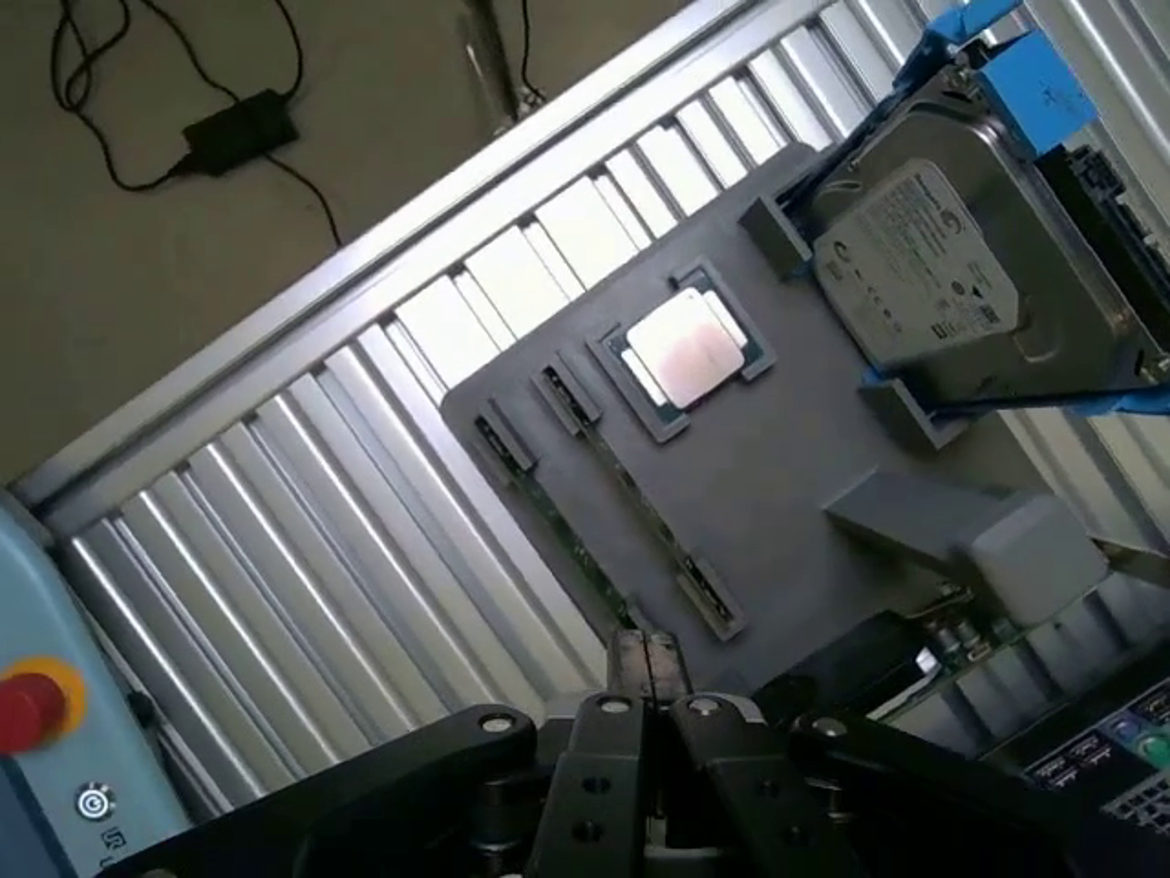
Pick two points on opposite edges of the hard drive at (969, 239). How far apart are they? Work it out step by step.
Real size ≈ 10.0 cm
Edges: (876, 126), (1095, 391)
Size in pixels = √((1095 - 876)² + (391 - 126)²) = 344 px
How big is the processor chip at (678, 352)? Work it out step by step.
Real size ≈ 4.9 cm
Edges: (639, 381), (731, 315)
Size in pixels = √((731 - 639)² + (381 - 315)²) = 113 px
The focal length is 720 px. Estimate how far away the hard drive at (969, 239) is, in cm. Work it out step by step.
Distance = focal length · real size / size in pixels = 720 · 10.0 / 344 = 20.9 cm
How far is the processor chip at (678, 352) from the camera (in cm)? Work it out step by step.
Distance = focal length · real size / size in pixels = 720 · 4.9 / 113 = 31.2 cm
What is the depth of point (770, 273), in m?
0.324
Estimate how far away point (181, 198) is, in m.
1.197
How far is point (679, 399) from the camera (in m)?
0.313
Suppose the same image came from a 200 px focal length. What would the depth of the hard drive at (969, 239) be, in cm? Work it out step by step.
Distance = focal length · real size / size in pixels = 200 · 10.0 / 344 = 5.8 cm
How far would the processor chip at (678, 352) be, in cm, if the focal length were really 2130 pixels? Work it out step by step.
Distance = focal length · real size / size in pixels = 2130 · 4.9 / 113 = 92.4 cm
